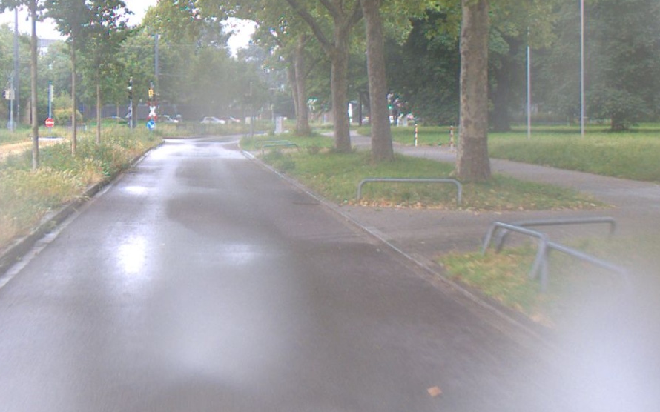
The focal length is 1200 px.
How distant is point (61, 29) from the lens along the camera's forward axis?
3516 cm

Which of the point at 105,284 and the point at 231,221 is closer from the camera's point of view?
the point at 105,284

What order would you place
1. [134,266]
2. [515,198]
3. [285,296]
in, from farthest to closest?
[515,198], [134,266], [285,296]

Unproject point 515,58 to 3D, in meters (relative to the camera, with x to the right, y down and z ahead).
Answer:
(10.29, -7.87, 67.58)

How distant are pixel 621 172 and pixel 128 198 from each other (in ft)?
39.6

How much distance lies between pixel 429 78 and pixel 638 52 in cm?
1203

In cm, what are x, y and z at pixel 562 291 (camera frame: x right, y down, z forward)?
(189, 65, 1014)

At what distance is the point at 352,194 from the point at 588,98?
4170 cm

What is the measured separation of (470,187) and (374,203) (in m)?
1.68

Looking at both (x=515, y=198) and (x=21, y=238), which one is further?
(x=515, y=198)

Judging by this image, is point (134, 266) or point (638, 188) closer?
point (134, 266)

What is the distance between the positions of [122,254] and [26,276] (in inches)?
74.0

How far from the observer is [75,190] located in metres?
19.3

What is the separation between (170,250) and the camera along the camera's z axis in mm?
13369

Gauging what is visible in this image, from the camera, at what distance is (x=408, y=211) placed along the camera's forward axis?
19273mm

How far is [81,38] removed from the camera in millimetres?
29390

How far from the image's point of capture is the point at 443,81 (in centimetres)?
6750

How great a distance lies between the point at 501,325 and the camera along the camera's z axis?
29.7 feet

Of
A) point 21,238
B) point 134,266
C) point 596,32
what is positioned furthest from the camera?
point 596,32

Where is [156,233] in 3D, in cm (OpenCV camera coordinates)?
(-222, 34, 1521)

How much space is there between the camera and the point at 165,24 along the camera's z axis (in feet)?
222

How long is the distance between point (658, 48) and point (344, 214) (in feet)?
149

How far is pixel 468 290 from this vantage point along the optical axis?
35.6 ft
